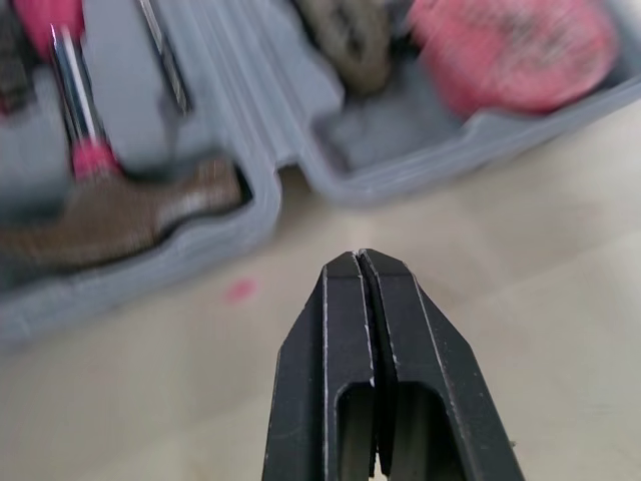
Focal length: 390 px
- camera-nearest of point (72, 225) and point (387, 456): point (387, 456)
- Distance (point (27, 193), point (387, 456)) (centimeters): 11.8
- spatial distance point (274, 64) to point (238, 266) (centimeters): 6.3
